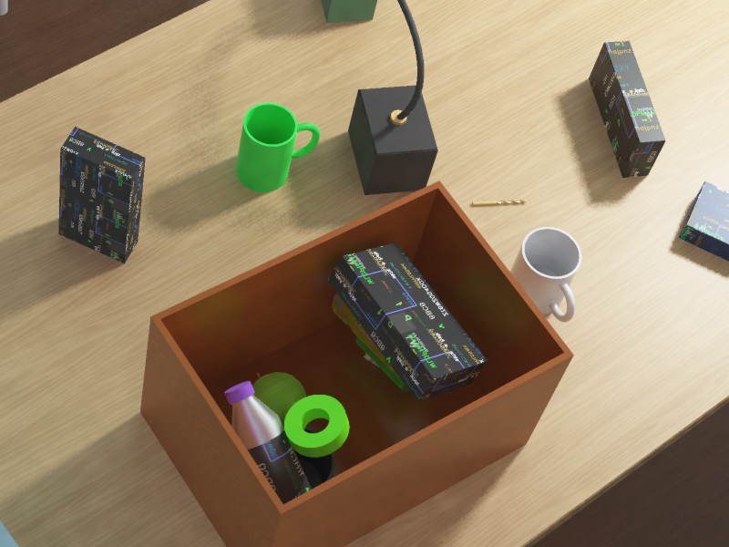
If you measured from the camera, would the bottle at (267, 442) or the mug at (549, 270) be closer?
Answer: bottle
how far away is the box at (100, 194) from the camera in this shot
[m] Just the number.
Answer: 2.02
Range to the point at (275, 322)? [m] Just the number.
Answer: 2.02
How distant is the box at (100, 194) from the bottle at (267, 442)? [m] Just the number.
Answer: 0.39
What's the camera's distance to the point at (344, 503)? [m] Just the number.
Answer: 1.84
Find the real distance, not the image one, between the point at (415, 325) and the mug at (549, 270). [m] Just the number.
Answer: 0.36
